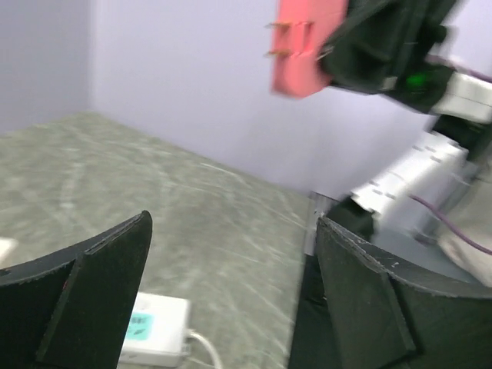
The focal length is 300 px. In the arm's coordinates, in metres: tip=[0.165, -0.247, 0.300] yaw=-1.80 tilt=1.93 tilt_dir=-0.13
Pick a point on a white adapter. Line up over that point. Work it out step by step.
White adapter: at (157, 330)
Where the gripper would land: below the picture
Gap right in the picture ≈ -0.036 m
Gap up in the picture ≈ 0.105 m
Picture right, in the arm's axes = (cos(yaw), sin(yaw)) = (cos(-1.80), sin(-1.80)) = (-0.227, -0.974)
Picture up, in the arm's axes = (-sin(yaw), cos(yaw)) = (0.974, -0.227)
Move = gap right * picture right + gap up * picture up = -0.036 * (-0.227, -0.974) + 0.105 * (0.974, -0.227) = (0.110, 0.011) m
Target = tip + move = (0.165, -0.247) + (0.110, 0.011) = (0.275, -0.236) m
Distance to move = sqrt(0.110^2 + 0.011^2) = 0.111 m
Lined up before moving (within 0.02 m)? 0.111 >= 0.02, so no
